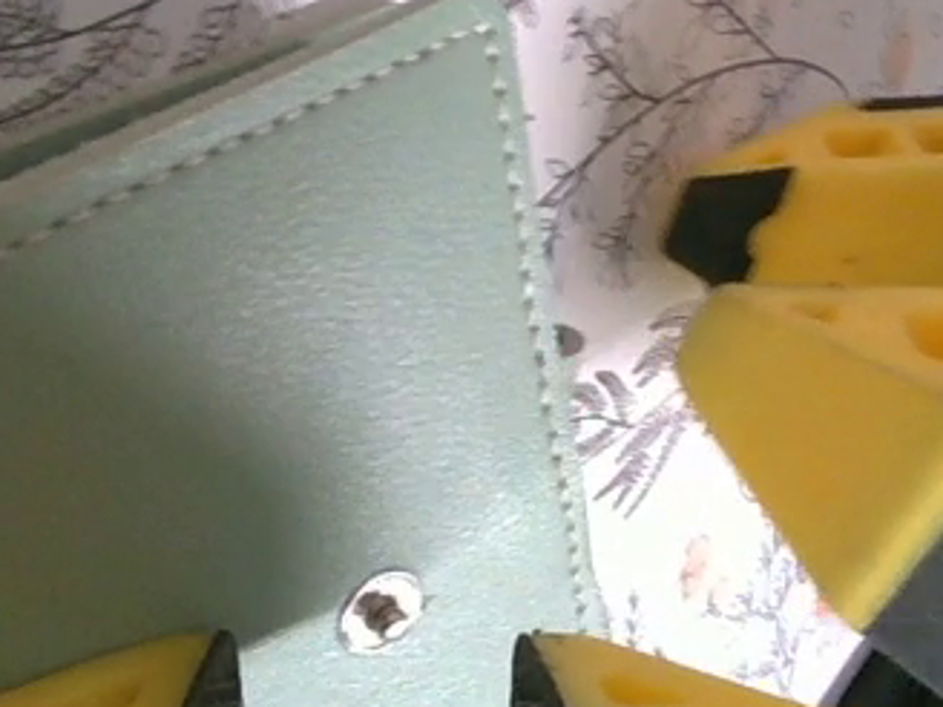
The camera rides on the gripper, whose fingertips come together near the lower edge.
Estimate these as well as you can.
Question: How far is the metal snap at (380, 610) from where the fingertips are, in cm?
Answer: 1.2 centimeters

